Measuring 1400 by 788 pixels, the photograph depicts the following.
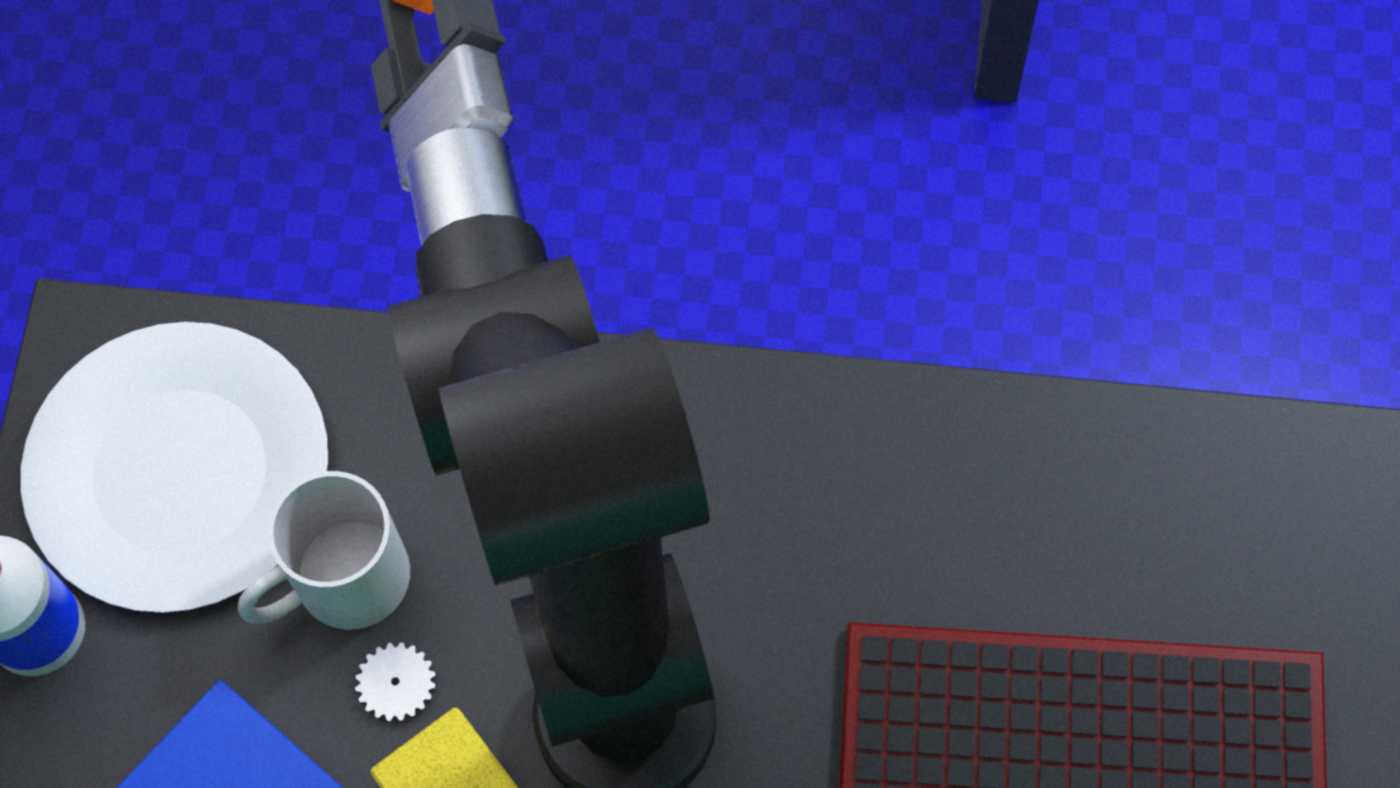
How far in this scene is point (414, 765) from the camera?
1.442m

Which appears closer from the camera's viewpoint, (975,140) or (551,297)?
(551,297)

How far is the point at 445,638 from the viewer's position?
1513mm

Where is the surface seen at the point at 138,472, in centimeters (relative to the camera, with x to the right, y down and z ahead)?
(-37.2, 5.2, 155.5)

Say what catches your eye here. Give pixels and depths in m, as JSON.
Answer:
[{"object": "keyboard", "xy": [1076, 712], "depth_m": 1.470}, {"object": "mug", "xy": [331, 548], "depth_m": 1.533}]

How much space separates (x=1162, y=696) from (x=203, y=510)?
0.632 meters

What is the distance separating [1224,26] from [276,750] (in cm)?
146.0

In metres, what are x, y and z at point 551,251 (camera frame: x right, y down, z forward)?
(-0.153, -0.147, 2.422)

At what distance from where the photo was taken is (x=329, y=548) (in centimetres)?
153.3

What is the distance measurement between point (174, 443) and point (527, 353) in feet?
1.921

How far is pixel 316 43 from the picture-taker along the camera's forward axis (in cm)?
251.7

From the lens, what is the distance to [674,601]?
1.294 m

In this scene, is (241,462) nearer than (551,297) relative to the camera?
No

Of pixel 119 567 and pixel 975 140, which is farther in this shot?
pixel 975 140

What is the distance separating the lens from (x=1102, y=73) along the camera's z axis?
97.84 inches

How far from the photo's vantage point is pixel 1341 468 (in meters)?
1.544

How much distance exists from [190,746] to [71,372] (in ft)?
0.899

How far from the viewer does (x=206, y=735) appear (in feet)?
4.823
